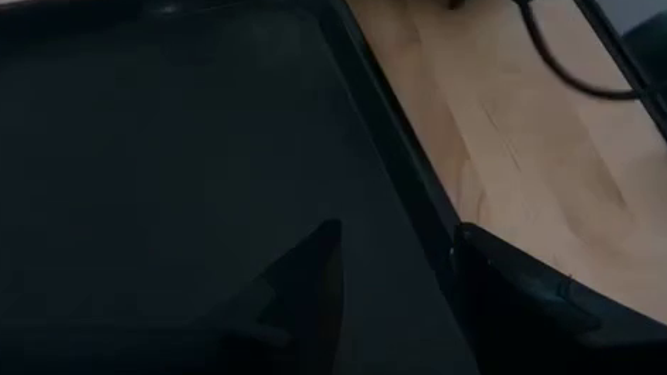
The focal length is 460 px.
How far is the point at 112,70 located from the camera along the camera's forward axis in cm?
32.0

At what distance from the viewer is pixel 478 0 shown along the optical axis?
371 millimetres

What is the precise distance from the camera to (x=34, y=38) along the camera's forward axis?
1.080ft

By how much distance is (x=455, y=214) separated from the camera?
0.872ft

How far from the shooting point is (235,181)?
11.04 inches

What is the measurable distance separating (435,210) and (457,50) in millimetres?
145

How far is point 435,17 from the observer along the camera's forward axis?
0.360 metres

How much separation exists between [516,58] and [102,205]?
0.998 feet

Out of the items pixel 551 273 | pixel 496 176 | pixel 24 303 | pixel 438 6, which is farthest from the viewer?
pixel 438 6

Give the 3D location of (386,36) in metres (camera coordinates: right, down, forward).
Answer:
(0.041, -0.117, 0.348)

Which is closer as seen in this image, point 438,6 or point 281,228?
point 281,228

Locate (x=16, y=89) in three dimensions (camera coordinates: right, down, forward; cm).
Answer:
(-20.7, -6.4, 31.0)

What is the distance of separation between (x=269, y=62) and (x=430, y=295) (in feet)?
0.634

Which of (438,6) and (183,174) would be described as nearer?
(183,174)

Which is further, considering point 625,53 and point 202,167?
point 625,53

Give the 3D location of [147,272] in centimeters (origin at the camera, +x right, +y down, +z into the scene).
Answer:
(-9.8, 4.5, 25.2)

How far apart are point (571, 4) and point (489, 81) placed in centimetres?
12.7

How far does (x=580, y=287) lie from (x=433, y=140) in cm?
24.1

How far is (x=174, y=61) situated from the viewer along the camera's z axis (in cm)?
32.5

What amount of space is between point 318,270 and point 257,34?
29.6 centimetres

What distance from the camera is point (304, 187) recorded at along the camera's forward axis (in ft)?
0.918

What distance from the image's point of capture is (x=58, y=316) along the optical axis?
0.788 ft

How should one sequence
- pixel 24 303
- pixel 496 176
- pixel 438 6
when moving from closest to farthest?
1. pixel 24 303
2. pixel 496 176
3. pixel 438 6
